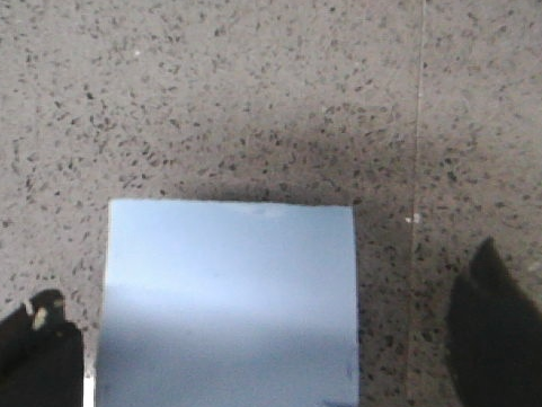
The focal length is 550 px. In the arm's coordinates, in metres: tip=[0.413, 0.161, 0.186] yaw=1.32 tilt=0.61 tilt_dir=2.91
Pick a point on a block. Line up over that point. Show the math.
Block: pixel (231, 324)
Where the gripper would land: (263, 325)
Offset right in the image ≈ -0.007 m
Offset up in the image ≈ 0.000 m
Image right, in the arm's axes = (cos(yaw), sin(yaw)) = (cos(1.32), sin(1.32)) = (0.248, 0.969)
Image up, in the arm's axes = (-sin(yaw), cos(yaw)) = (-0.969, 0.248)
Move = offset right * image right + offset up * image up = -0.007 * (0.248, 0.969) + 0.000 * (-0.969, 0.248) = (-0.002, -0.007) m
New position = tip + move = (0.413, 0.161) + (-0.002, -0.007) = (0.411, 0.154) m
Length of the move = sqrt((-0.002)^2 + (-0.007)^2) = 0.007 m
Lined up before moving (within 0.02 m)? 0.007 < 0.02, so yes
